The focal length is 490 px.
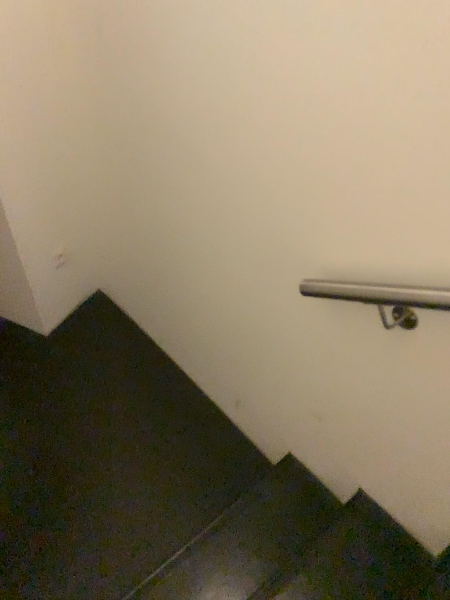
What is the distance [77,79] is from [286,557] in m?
1.71

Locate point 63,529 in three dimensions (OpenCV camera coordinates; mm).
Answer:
(-563, 826, 1729)

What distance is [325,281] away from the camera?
1.12 m

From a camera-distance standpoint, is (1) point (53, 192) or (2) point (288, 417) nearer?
(2) point (288, 417)

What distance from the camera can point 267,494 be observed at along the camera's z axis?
1678 mm

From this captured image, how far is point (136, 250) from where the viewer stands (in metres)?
2.03

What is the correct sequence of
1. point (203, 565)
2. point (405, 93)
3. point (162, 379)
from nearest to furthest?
point (405, 93) → point (203, 565) → point (162, 379)

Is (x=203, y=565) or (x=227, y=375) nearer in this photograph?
(x=203, y=565)

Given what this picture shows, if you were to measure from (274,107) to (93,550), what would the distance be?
1520mm

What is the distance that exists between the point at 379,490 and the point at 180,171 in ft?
3.64

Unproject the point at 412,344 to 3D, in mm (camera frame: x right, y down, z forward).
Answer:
(413, 111, 1082)

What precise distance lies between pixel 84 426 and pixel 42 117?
122cm

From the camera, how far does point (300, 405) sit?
157cm

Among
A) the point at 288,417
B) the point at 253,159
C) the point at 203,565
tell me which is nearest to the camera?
the point at 253,159

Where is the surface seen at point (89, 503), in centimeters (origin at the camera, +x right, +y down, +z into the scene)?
(-49, 77, 180)

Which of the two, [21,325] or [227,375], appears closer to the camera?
[227,375]

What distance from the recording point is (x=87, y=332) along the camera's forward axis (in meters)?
2.40

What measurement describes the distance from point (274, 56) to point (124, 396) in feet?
5.11

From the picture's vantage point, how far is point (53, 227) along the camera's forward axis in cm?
214

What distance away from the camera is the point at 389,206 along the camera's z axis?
965 millimetres

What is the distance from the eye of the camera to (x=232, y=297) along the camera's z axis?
1.59 m

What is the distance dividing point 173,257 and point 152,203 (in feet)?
0.67

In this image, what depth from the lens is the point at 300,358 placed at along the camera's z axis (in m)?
1.45
